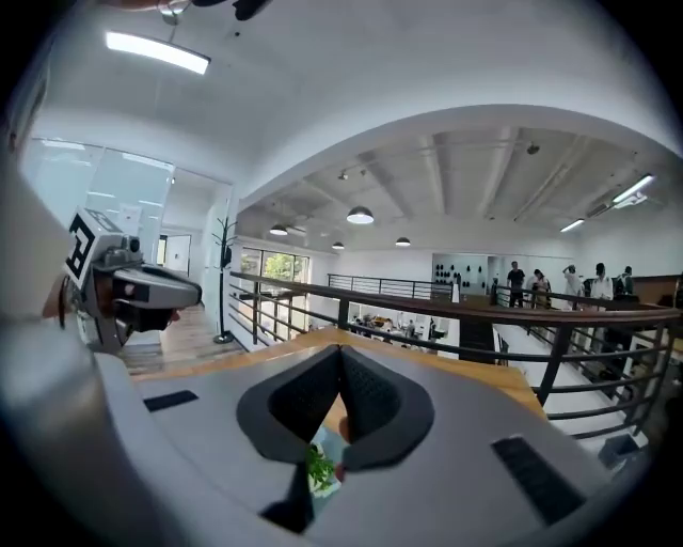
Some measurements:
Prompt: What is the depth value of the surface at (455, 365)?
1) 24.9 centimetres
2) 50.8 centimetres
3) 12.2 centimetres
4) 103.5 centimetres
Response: 2)

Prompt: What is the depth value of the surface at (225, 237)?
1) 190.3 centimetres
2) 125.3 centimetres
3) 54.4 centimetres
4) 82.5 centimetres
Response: 1)

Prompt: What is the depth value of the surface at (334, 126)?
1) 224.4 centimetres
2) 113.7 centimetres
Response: 2)

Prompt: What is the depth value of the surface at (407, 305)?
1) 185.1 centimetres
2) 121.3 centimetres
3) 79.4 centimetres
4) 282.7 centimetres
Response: 3)

